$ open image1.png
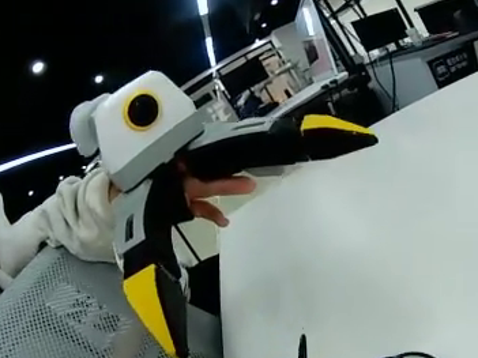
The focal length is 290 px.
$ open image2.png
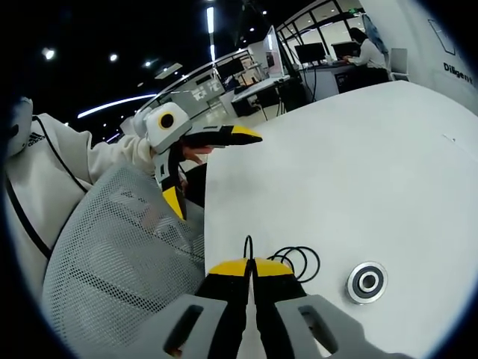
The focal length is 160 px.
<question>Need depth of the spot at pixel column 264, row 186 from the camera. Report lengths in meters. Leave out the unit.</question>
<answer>0.27</answer>
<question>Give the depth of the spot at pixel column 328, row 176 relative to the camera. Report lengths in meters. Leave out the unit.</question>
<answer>0.22</answer>
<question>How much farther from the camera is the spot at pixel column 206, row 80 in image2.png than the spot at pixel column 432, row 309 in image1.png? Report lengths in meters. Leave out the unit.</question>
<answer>3.94</answer>
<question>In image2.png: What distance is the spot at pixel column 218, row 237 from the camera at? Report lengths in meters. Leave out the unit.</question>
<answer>0.23</answer>
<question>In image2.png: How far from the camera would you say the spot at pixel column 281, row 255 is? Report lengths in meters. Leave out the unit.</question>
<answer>0.17</answer>
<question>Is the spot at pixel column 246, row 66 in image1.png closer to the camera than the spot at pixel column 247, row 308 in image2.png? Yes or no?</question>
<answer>no</answer>
